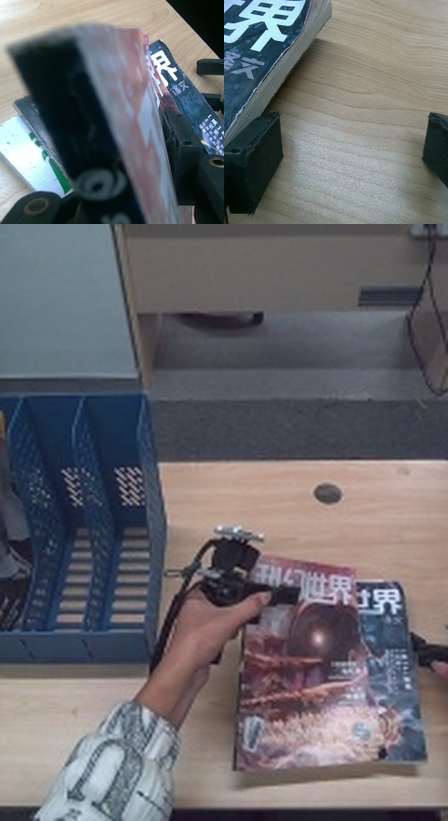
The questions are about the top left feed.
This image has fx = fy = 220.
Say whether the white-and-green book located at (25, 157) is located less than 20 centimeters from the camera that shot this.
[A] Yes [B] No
[A] Yes
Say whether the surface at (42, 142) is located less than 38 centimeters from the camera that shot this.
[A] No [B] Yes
[B] Yes
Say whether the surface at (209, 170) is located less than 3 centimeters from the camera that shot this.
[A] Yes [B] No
[B] No
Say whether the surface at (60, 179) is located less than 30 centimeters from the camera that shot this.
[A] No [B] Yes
[B] Yes
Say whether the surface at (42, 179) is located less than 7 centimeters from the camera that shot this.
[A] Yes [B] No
[B] No
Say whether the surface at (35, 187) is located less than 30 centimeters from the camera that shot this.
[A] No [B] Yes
[B] Yes
